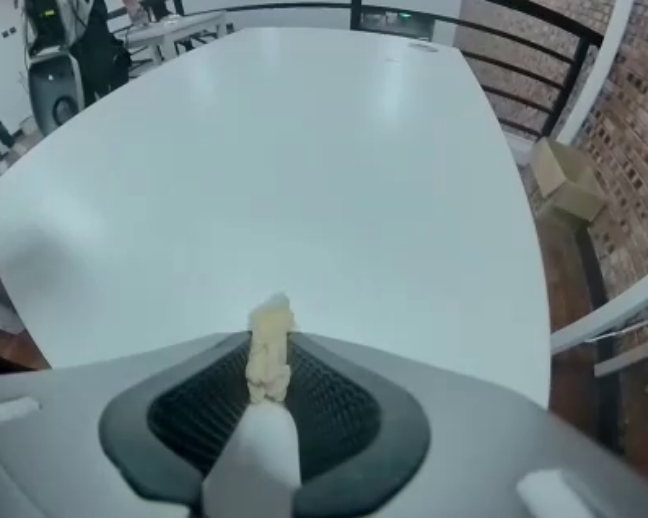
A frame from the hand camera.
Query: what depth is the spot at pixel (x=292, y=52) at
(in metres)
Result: 0.347m
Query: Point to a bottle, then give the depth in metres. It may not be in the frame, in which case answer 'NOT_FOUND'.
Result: NOT_FOUND
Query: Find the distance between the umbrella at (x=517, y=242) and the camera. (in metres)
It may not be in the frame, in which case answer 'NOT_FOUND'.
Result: NOT_FOUND
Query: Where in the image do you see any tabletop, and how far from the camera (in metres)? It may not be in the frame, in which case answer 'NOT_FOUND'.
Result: (x=293, y=181), 0.173m
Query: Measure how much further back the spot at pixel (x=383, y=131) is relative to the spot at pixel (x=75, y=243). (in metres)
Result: 0.092m
